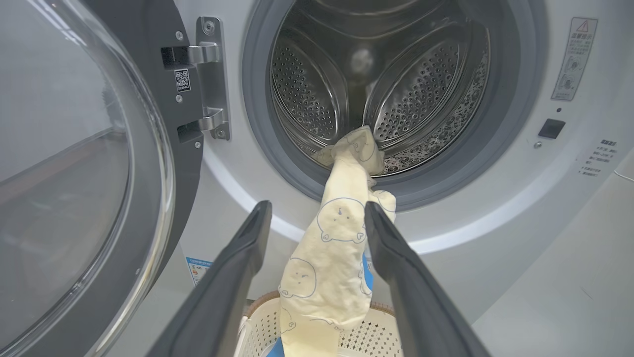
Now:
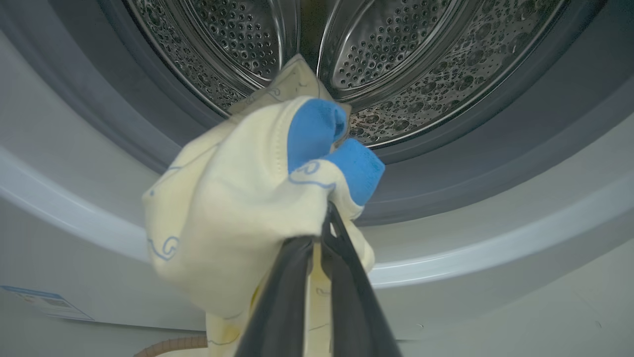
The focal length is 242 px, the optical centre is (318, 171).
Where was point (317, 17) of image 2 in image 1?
[360, 98]
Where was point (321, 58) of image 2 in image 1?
[364, 121]
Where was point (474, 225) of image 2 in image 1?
[458, 214]
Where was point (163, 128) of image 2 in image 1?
[297, 166]
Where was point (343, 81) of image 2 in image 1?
[381, 135]
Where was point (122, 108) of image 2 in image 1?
[286, 159]
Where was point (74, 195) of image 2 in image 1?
[254, 197]
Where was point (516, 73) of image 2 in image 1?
[466, 128]
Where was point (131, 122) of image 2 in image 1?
[288, 164]
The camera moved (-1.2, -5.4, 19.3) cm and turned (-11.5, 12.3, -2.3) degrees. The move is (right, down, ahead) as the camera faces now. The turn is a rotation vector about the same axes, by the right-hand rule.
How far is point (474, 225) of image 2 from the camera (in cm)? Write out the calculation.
In image 1: (458, 214)
Lens distortion: small
Corrected for the turn = (458, 214) rotated by (11.5, -12.3, 2.3) degrees = (393, 167)
Parallax in x = 393 − 474 = -81 px
Pixels from centre = 393 − 318 = 75 px
Depth = (focal length × move right − pixels from centre × move ahead) / parallax = (242 × (-1.2) − 75 × 19.3) / (-81) = (-290.4 − 1447.5) / (-81) = -1737.9 / (-81) = 21.5 cm
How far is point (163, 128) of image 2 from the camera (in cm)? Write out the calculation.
In image 1: (297, 166)
Lens distortion: small
Corrected for the turn = (297, 166) rotated by (11.5, -12.3, 2.3) degrees = (243, 113)
Parallax in x = 243 − 163 = 80 px
Pixels from centre = 243 − 318 = -75 px
Depth = (focal length × move right − pixels from centre × move ahead) / parallax = (242 × (-1.2) − (-75) × 19.3) / 80 = (-290.4 − (-1447.5)) / 80 = 1157.1 / 80 = 14.5 cm
